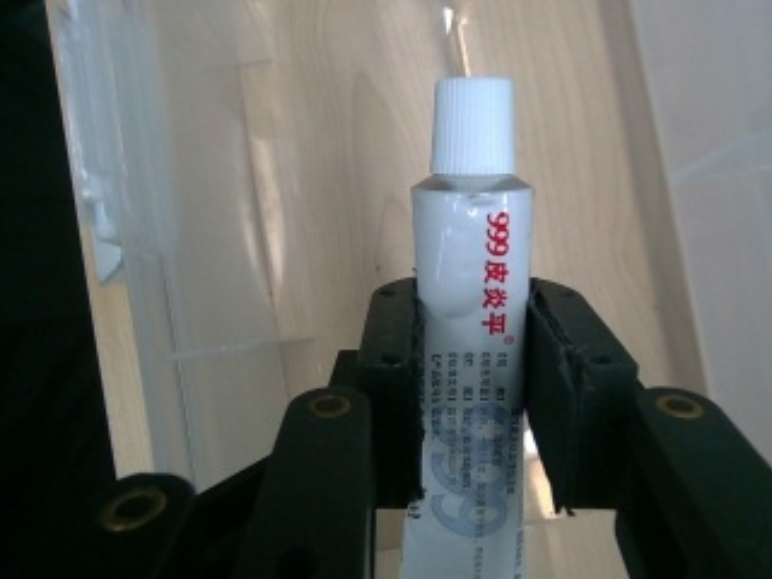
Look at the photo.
**Question:** What's the actual width across the ribbed white cap (mm)?
**Answer:** 14 mm

**Question:** How far back from the lens is the ribbed white cap?
[A] 125 mm [B] 89 mm
**Answer:** B

**Question:** How far is the white ointment tube from where the picture was taken?
[A] 194 mm [B] 91 mm
**Answer:** B

